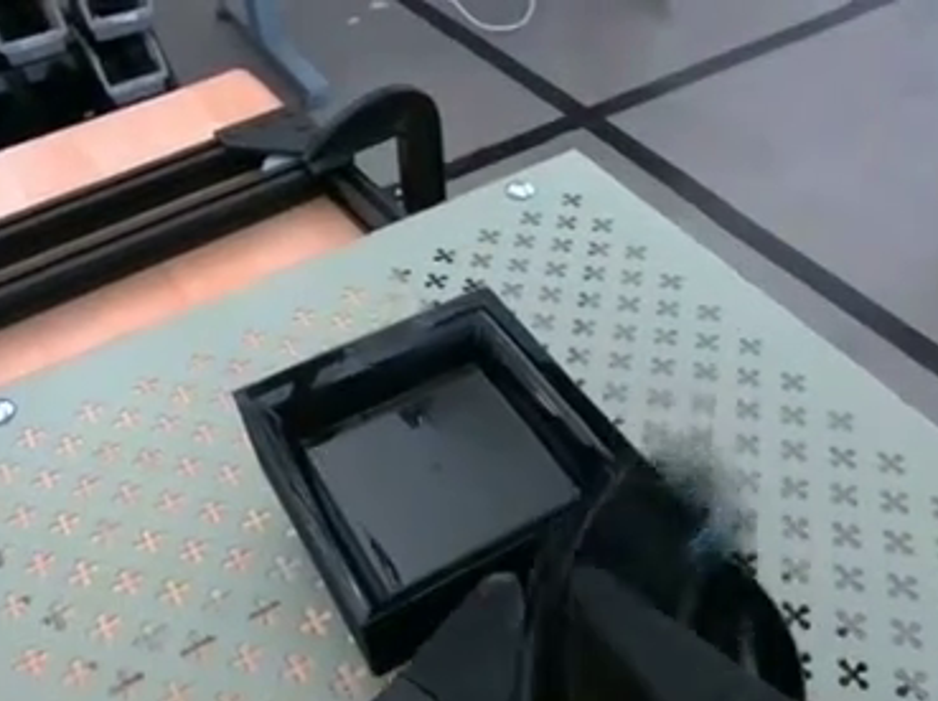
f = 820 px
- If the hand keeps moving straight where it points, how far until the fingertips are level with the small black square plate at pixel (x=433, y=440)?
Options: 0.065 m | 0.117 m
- 0.065 m
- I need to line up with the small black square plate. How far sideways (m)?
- Left 0.015 m
